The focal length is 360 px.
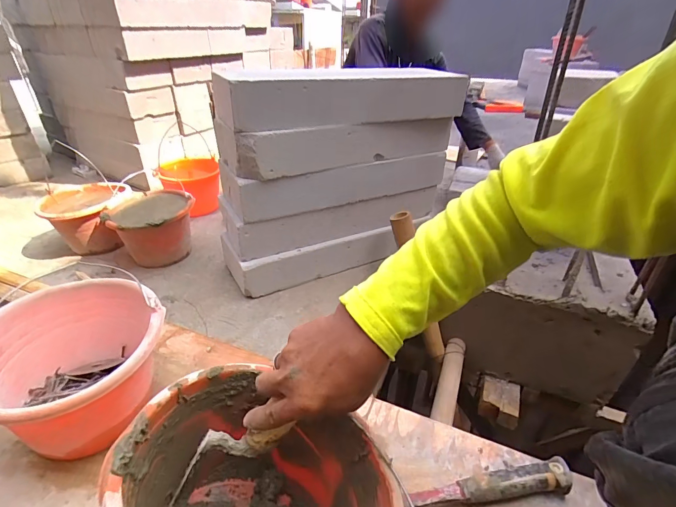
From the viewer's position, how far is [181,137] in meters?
1.61

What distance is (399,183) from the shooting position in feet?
3.26

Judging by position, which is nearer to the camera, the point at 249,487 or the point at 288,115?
the point at 249,487

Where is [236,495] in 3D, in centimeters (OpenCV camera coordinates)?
(-12.2, 29.0, 43.4)

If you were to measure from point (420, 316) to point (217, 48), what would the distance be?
1894mm

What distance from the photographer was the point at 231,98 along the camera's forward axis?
72.6 cm

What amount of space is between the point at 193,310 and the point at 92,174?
4.365 ft

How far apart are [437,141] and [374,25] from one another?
1.631 ft

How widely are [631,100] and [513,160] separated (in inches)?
4.38

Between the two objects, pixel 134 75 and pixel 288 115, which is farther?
pixel 134 75

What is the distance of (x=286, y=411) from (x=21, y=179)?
2089 mm

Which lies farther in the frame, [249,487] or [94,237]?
[94,237]

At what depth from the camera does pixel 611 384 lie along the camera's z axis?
987 millimetres

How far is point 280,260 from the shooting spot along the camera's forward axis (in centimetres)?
90.1

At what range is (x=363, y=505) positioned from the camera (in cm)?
36.7

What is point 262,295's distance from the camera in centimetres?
92.5

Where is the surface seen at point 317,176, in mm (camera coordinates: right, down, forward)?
(-48, -182, 853)

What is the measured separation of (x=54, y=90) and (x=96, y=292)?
71.30 inches

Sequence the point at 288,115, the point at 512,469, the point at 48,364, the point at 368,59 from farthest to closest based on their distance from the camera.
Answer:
the point at 368,59 > the point at 288,115 > the point at 48,364 > the point at 512,469

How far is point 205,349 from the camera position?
67.9 centimetres

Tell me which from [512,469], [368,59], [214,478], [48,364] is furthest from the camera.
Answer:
[368,59]

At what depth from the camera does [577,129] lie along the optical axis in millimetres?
255

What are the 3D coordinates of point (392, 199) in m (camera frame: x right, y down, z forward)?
(0.151, -0.150, 1.004)
